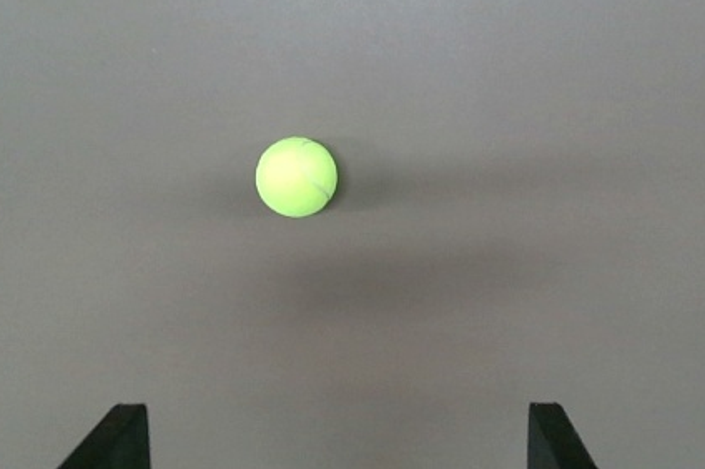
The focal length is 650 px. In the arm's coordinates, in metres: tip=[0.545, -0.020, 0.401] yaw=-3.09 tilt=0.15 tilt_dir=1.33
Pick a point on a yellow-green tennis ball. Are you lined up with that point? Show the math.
Yellow-green tennis ball: pixel (296, 167)
Going straight down, the gripper lands at: (388, 140)
Error right in the image ≈ -0.071 m
Error up in the image ≈ -0.011 m
Image right, in the arm's axes = (cos(yaw), sin(yaw)) = (cos(-3.09), sin(-3.09)) = (-0.999, -0.052)
Image up, in the arm's axes = (-sin(yaw), cos(yaw)) = (0.052, -0.999)
Move = error right * image right + error up * image up = -0.071 * (-0.999, -0.052) + (-0.011) * (0.052, -0.999) = (0.070, 0.015) m
Goal = tip + move = (0.545, -0.020) + (0.070, 0.015) = (0.615, -0.005) m
Length of the move = sqrt(0.070^2 + 0.015^2) = 0.072 m
Lined up (within 0.02 m)? 0.072 >= 0.02, so no
